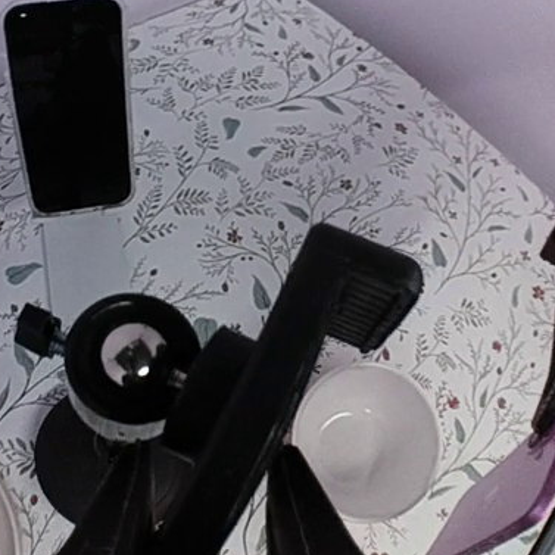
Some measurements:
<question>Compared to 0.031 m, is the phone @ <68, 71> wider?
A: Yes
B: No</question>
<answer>A</answer>
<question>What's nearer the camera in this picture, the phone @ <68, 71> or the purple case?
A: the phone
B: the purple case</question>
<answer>B</answer>
